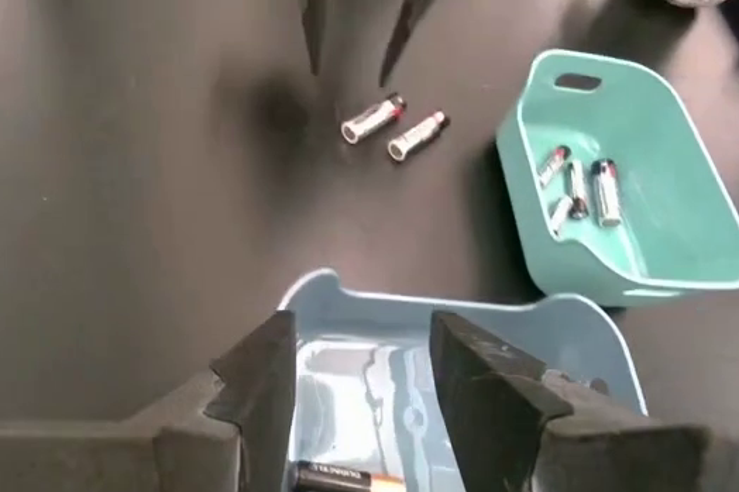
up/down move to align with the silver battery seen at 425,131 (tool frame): up: 1.0 in
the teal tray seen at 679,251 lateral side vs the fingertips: right
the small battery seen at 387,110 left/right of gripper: right
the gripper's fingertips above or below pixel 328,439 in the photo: above
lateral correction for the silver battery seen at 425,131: right: 2.5 in
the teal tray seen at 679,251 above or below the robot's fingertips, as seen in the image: above
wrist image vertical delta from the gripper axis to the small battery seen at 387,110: up: 1.5 in
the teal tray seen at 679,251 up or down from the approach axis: down
